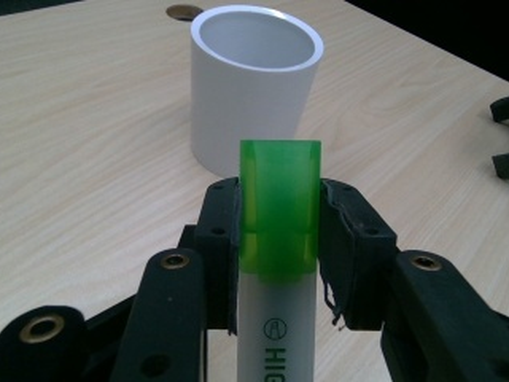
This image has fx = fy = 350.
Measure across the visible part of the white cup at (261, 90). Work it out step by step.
Actual size ~ 7.7 cm
Edges: (191, 90), (309, 90)
Size in the image = 309 - 191 = 118 px
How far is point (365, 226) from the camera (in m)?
0.078
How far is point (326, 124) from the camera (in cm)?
32.8
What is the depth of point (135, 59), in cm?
35.4
